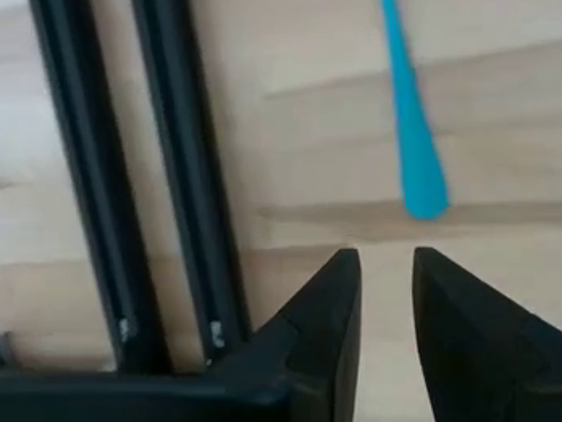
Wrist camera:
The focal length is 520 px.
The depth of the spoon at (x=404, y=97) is 226 millimeters.
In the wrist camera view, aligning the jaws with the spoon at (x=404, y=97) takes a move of 21 millimeters to the right and 13 millimeters up.
